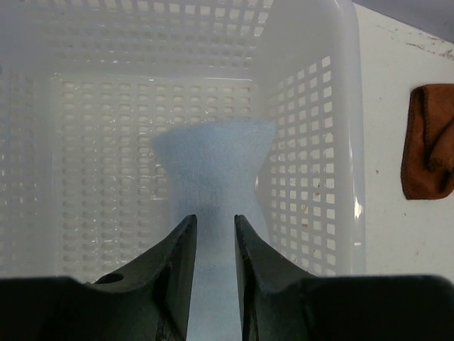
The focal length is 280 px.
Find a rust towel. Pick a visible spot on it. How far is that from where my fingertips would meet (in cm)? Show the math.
Where the fingertips would meet: pixel (216, 218), depth ~ 14.8 cm
Rust towel: pixel (429, 142), depth ~ 29.0 cm
Forward = object depth - fingertip depth = 29.0 - 14.8 = 14.2 cm
Right of the fingertips ~ 21.8 cm
Down from the fingertips ~ -5.7 cm
Distance = sqrt(forward**2 + right**2 + down**2) = sqrt(14.2**2 + 21.8**2 + (-5.7)**2) = 26.6 cm
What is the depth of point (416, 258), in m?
0.299
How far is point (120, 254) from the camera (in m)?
0.245
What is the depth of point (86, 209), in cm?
24.1
